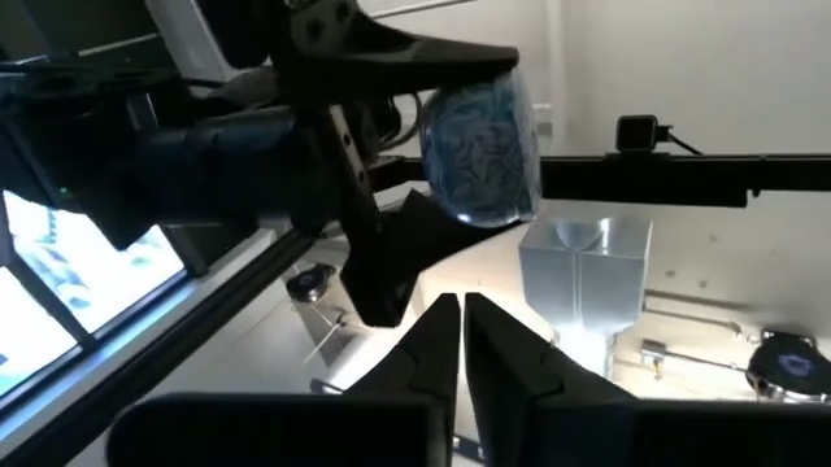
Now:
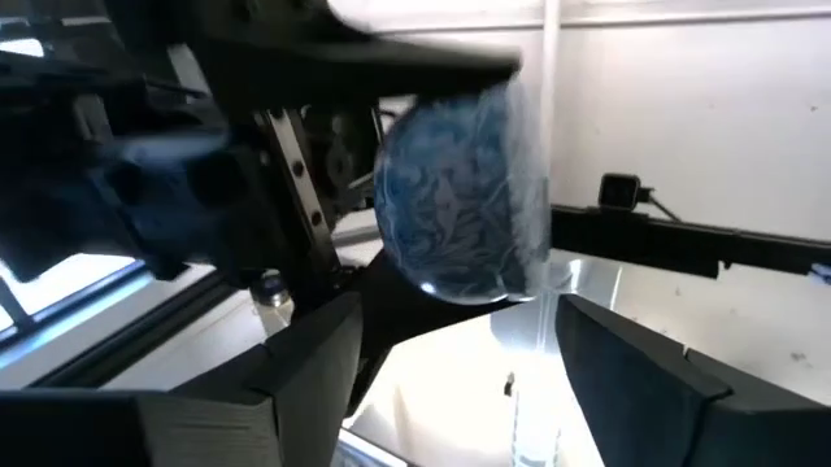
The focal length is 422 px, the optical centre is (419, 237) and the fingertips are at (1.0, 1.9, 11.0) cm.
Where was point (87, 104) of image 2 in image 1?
[137, 102]
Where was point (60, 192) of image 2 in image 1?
[142, 174]
